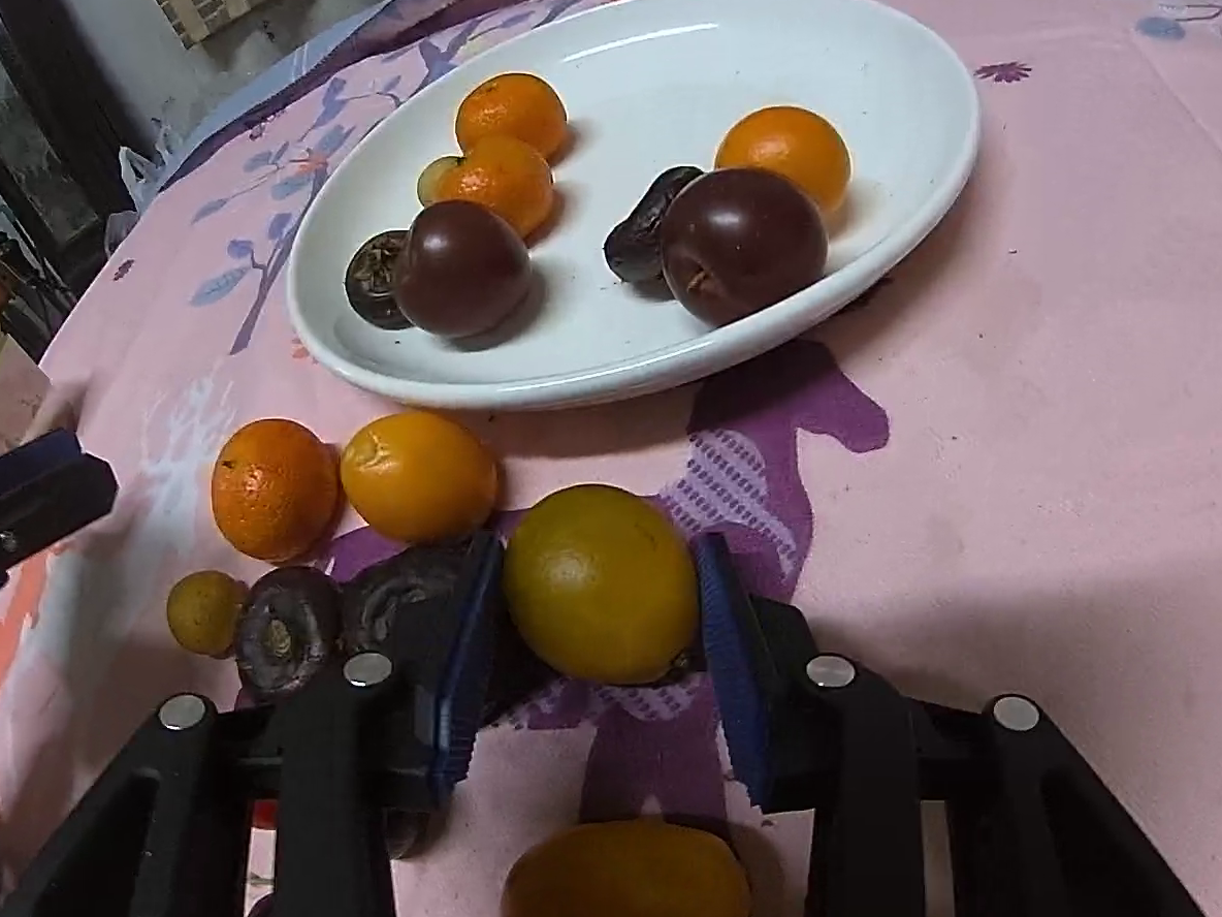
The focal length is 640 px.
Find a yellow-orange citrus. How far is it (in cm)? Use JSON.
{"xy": [602, 580], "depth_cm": 10.8}
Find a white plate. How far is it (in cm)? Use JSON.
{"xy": [804, 28], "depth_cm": 23.9}
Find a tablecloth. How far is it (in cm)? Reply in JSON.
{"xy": [1114, 410], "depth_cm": 11.4}
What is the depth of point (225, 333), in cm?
28.0
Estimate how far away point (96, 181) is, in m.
1.15
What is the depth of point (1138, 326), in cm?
12.1
